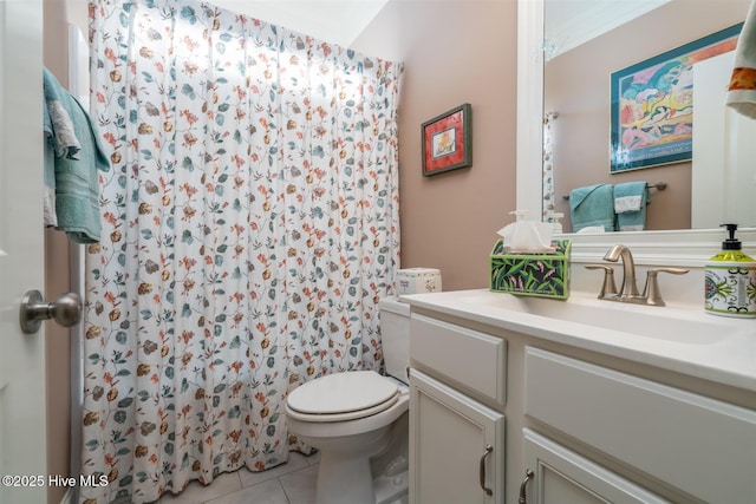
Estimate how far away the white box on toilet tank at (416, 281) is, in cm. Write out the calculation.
Edge pixels: (396, 283), (441, 279)
True span ≈ 21.4 cm
Span in pixels = √((441 − 396)² + (283 − 279)²) = 45 px
Focal length ≈ 330 px
Depth = focal length × true span / span in pixels = 330 × 21.4 / 45 = 156.9 cm
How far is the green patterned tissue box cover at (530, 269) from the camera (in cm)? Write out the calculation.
Edge pixels: (489, 268), (569, 268)
True span ≈ 23.7 cm
Span in pixels = 569 − 489 = 80 px
Depth = focal length × true span / span in pixels = 330 × 23.7 / 80 = 97.8 cm
